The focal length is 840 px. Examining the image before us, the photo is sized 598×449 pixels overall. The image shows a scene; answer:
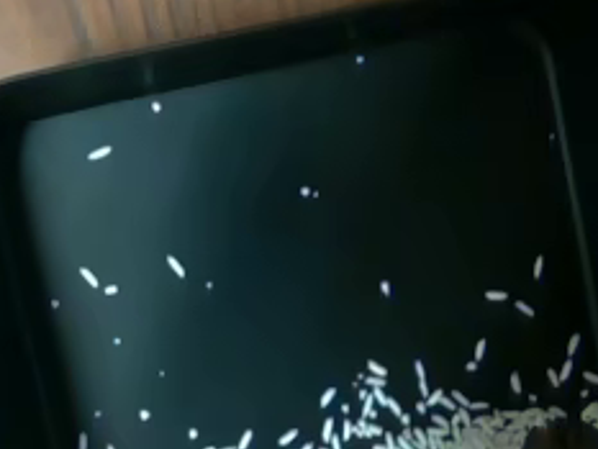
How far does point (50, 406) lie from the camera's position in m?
0.234

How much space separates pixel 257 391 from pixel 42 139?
9.6 cm

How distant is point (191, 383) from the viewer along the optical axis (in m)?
0.243

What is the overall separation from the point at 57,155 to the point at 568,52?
0.150 meters

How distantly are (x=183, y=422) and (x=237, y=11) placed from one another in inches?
4.73

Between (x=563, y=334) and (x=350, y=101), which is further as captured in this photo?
(x=563, y=334)

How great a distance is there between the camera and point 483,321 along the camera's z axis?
0.264m

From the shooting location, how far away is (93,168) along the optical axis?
229 mm

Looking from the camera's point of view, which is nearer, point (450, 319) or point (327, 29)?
point (327, 29)

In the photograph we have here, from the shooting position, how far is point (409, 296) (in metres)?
0.257

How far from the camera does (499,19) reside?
9.97 inches

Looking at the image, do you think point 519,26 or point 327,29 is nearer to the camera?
point 327,29

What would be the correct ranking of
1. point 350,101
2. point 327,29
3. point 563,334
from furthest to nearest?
point 563,334 > point 350,101 > point 327,29

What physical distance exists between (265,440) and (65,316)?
6.9 cm

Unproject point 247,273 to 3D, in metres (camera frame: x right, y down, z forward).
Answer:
(-0.016, 0.014, 0.244)

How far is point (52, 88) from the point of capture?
199 mm

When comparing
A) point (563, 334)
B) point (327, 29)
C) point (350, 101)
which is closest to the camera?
point (327, 29)

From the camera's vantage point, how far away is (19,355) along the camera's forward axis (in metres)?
0.225

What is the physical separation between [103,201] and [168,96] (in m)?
0.035

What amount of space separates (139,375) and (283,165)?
0.241 feet

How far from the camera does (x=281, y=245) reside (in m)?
0.245

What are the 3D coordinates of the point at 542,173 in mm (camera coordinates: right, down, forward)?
(71, -16, 264)

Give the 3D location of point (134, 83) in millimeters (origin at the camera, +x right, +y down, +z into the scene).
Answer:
(-44, -38, 217)
